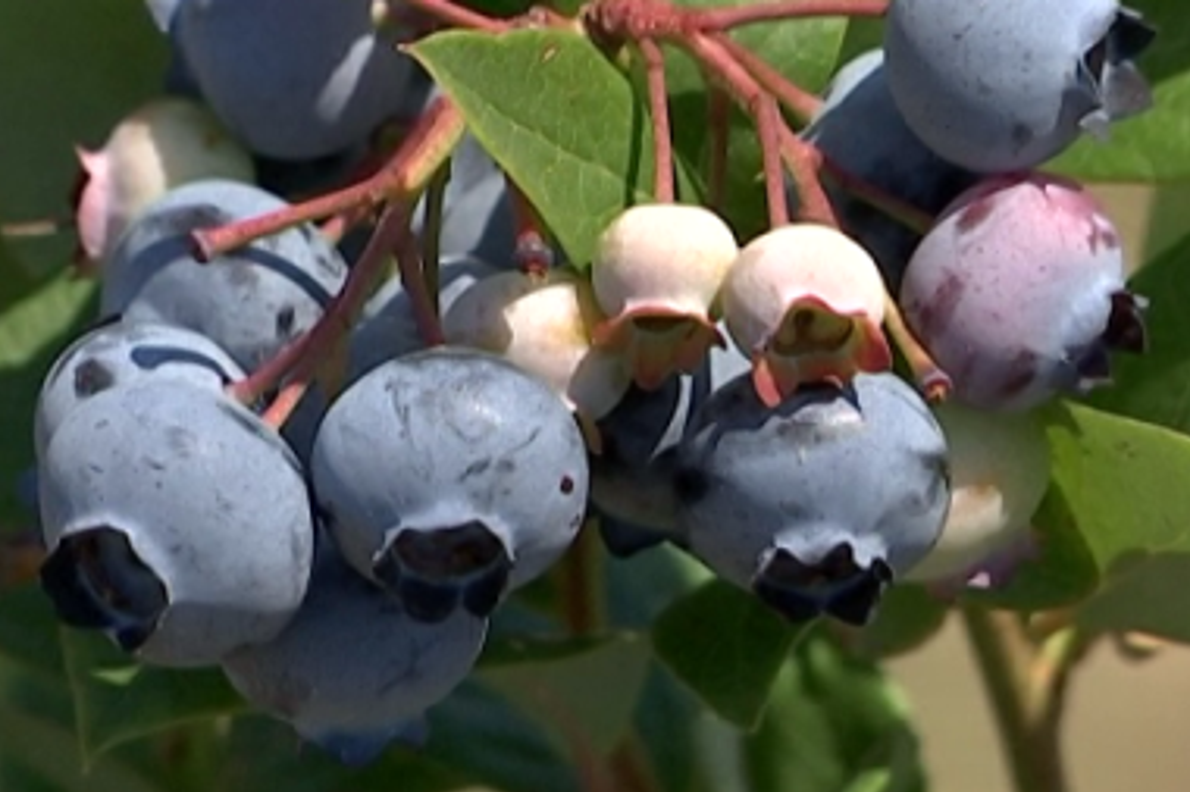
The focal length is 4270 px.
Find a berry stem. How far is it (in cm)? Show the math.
Position in the image: (355, 195)
Opposite edges: (201, 258), (461, 133)
Span in the image = √((461 - 201)² + (258 - 133)²) = 288 px
Real span ≈ 1.4 cm
Distance from the camera = focal length · real span / span in the image = 4270 · 1.4 / 288 = 20.8 cm
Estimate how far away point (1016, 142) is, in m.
0.205
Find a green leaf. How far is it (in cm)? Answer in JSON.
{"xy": [57, 765], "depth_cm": 28.2}
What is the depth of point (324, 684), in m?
0.202
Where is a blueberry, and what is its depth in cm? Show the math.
Position in the image: (173, 524)
Opposite edges: (76, 408), (270, 637)
Span in the image = √((270 - 76)² + (637 - 408)²) = 300 px
Real span ≈ 1.4 cm
Distance from the camera = focal length · real span / span in the image = 4270 · 1.4 / 300 = 19.9 cm
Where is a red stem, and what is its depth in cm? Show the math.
Position in the image: (336, 311)
Opposite edges: (245, 402), (411, 201)
Span in the image = √((411 - 245)² + (402 - 201)²) = 261 px
Real span ≈ 1.2 cm
Distance from the camera = focal length · real span / span in the image = 4270 · 1.2 / 261 = 19.6 cm
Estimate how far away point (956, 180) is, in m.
0.211
